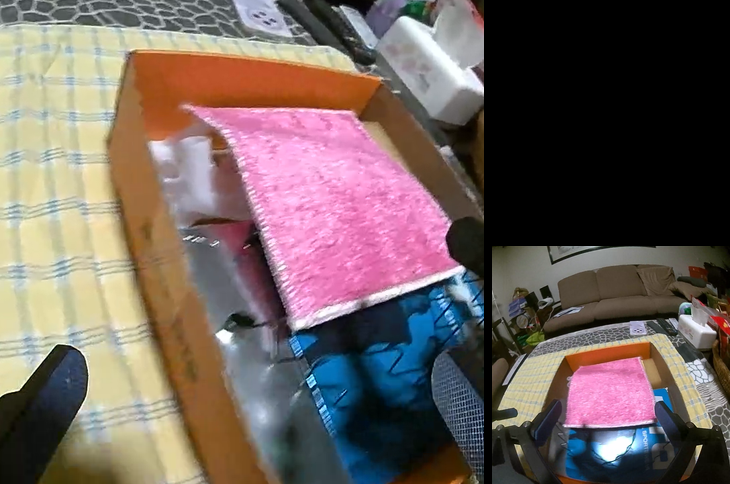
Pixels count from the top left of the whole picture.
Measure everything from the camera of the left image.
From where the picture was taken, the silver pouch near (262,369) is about 193 mm away.
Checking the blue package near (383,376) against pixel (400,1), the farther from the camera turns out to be pixel (400,1).
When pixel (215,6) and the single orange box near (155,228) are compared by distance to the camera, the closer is the single orange box near (155,228).
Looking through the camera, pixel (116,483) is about 187 mm away.
